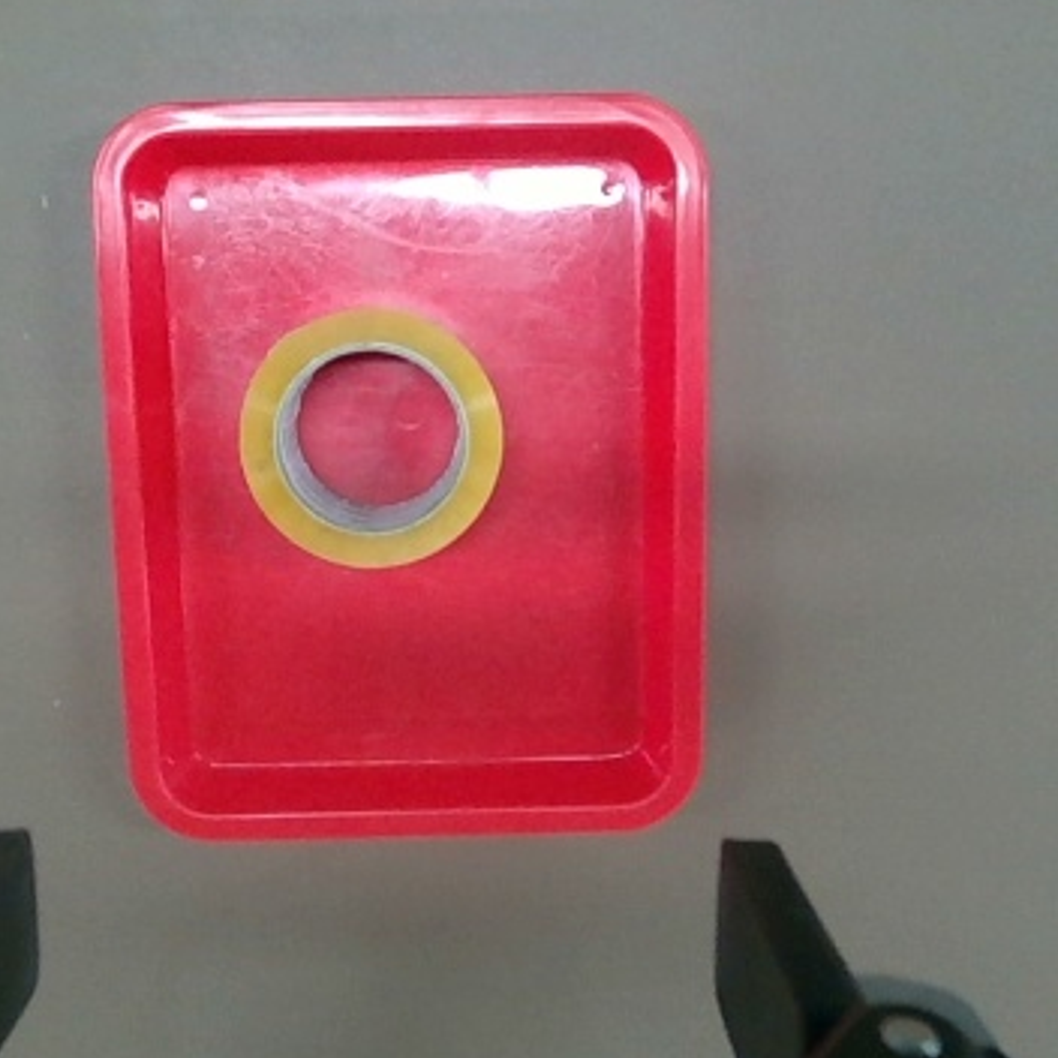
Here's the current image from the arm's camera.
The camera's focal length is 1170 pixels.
Looking at the tape and the tray at (548, 653), which would be longer if you measured them in real life?
The tray.

Within the camera frame, is the tape situated up or down from the tray at (548, 653)?
Up.

If the tray at (548, 653) were picked up and set down at the tape, which way would it have moved across the image: left or right?
Left.

